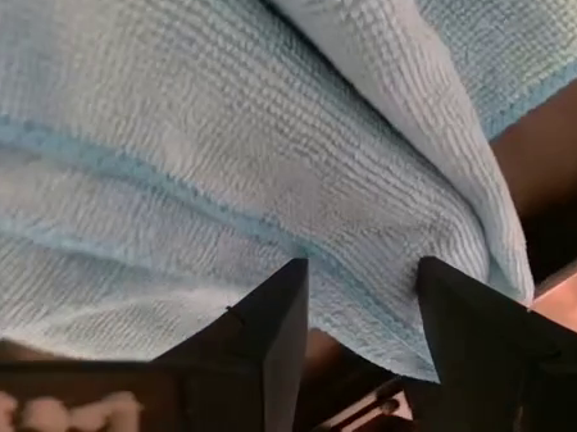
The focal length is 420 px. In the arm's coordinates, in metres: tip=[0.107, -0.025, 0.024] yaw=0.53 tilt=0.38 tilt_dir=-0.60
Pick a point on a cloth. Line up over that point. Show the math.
Cloth: pixel (362, 278)
Where the gripper would land: (361, 272)
Error right in the image: about 0.000 m
Error up in the image: about -0.002 m
Image right, in the arm's axes = (cos(yaw), sin(yaw)) = (cos(0.53), sin(0.53)) = (0.863, 0.506)
Image up, in the arm's axes = (-sin(yaw), cos(yaw)) = (-0.506, 0.863)
Move = error right * image right + error up * image up = 0.000 * (0.863, 0.506) + (-0.002) * (-0.506, 0.863) = (0.001, -0.002) m
Target = tip + move = (0.107, -0.025) + (0.001, -0.002) = (0.108, -0.027) m
Distance to move = sqrt(0.001^2 + (-0.002)^2) = 0.002 m
Lined up already (within 0.02 m)? 0.002 < 0.02, so yes
